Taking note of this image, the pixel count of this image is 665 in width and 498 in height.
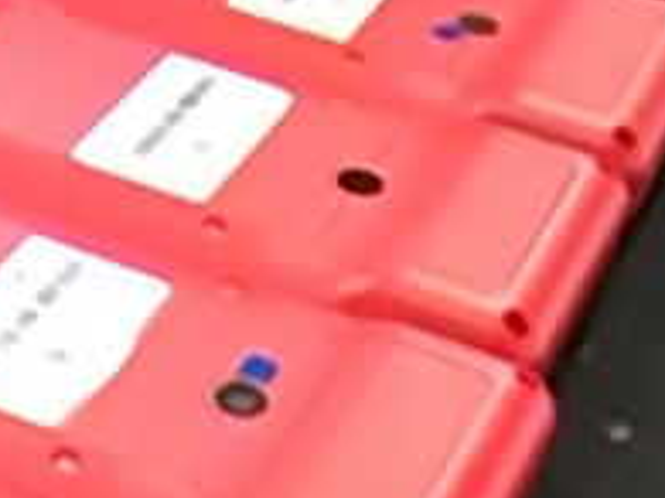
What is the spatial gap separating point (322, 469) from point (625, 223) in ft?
0.339

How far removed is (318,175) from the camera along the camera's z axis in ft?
1.168

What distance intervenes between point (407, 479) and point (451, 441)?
11 mm

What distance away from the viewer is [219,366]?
1.014 ft

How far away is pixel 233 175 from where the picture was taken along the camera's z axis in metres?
0.355

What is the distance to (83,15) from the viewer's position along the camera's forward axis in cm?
39.3

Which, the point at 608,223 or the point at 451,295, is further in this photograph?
the point at 608,223

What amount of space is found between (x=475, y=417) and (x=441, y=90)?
9.5 centimetres

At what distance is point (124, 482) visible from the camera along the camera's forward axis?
0.942 ft

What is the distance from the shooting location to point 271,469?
29.0 cm

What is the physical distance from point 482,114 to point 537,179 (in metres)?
0.021

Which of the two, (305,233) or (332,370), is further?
(305,233)

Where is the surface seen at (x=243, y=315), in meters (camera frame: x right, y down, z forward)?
(-0.013, 0.010, 0.320)

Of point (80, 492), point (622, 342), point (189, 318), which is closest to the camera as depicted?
point (80, 492)

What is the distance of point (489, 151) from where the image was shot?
0.365 metres

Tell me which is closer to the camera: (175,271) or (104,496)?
(104,496)

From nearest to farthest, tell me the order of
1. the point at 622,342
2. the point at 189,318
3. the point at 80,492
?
1. the point at 80,492
2. the point at 189,318
3. the point at 622,342

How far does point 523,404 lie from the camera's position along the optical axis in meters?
0.309

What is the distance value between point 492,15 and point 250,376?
124 mm

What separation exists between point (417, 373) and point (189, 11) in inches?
4.35

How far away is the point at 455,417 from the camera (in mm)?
303

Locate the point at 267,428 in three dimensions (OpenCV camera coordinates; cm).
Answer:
(-0.9, 2.5, 29.9)

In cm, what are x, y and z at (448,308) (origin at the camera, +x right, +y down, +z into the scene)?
(1.7, 0.9, 32.2)
